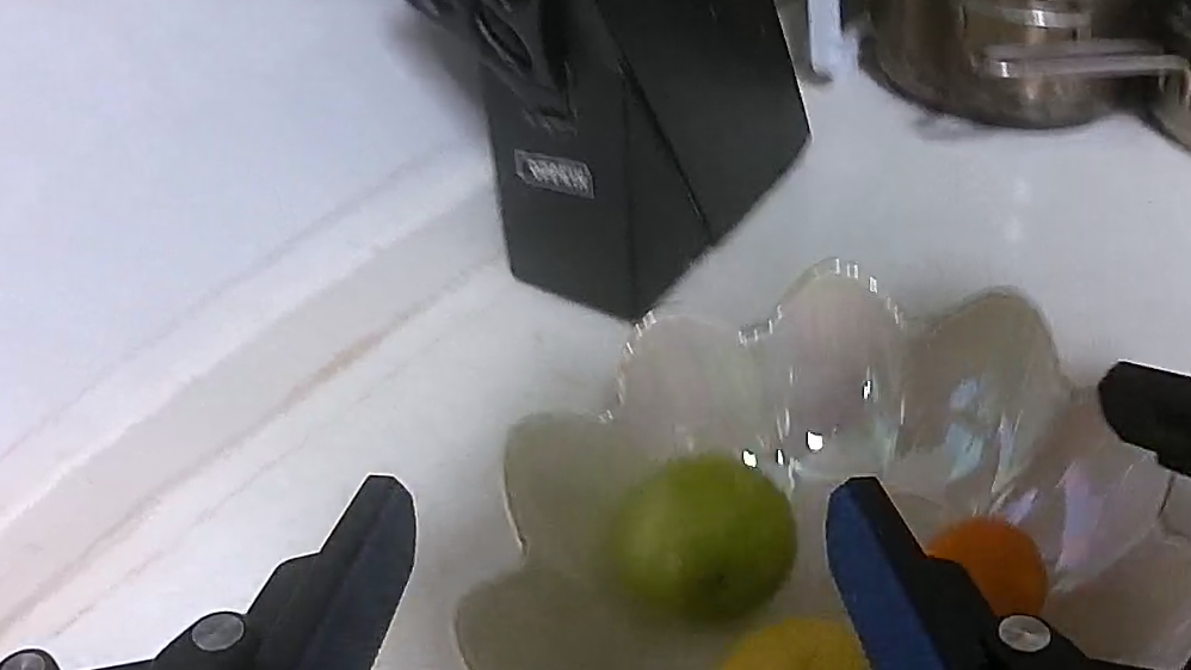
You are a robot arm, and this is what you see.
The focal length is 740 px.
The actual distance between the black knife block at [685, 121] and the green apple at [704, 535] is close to 7.2 inches.
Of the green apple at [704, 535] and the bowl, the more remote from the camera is the bowl.
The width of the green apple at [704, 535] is 1.9 inches.
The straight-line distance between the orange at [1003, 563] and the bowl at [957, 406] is 3.9 inches.
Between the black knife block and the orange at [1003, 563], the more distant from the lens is the black knife block.
